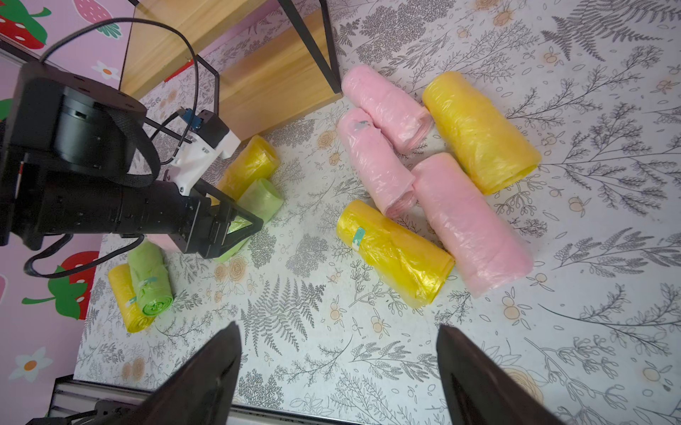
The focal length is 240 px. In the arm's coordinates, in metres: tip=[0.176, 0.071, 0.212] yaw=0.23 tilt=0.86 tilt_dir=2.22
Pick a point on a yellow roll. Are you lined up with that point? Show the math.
Yellow roll: at (479, 131)
Going straight down, the gripper lands at: (410, 309)
Error right in the image ≈ 0.086 m
Error up in the image ≈ 0.167 m
Image right, in the arm's axes = (cos(yaw), sin(yaw)) = (cos(0.23), sin(0.23)) = (0.974, 0.228)
Image up, in the arm's axes = (-sin(yaw), cos(yaw)) = (-0.228, 0.974)
Move = error right · image right + error up · image up = 0.086 · (0.974, 0.228) + 0.167 · (-0.228, 0.974) = (0.046, 0.182) m
Goal = tip + move = (0.176, 0.071) + (0.046, 0.182) = (0.222, 0.253) m
Length of the move = √(0.046² + 0.182²) = 0.188 m
Lined up (within 0.02 m)? 0.188 ≥ 0.02, so no
